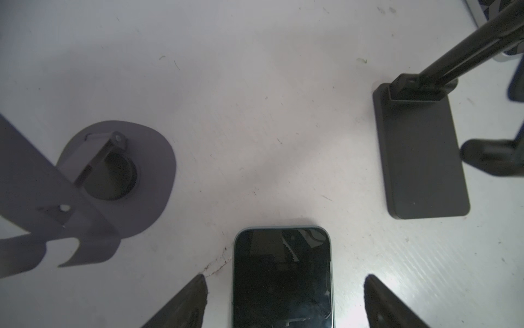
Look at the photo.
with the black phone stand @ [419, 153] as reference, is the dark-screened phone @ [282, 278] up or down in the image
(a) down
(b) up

a

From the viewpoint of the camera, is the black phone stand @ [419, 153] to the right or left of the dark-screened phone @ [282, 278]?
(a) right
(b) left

a

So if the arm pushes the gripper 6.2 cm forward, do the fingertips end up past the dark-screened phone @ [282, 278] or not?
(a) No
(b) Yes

b

